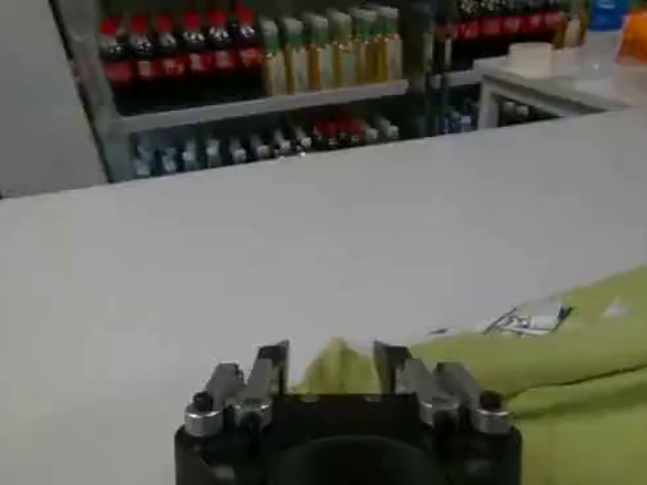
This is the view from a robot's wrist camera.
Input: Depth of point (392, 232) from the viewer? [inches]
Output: 17.6 in.
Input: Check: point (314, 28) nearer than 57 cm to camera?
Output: No.
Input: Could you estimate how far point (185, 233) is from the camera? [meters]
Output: 0.472 m.
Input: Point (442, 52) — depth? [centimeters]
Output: 126.2 cm.
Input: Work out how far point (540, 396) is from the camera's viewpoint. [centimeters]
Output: 25.4 cm.
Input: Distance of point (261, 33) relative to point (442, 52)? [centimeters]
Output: 52.0 cm.
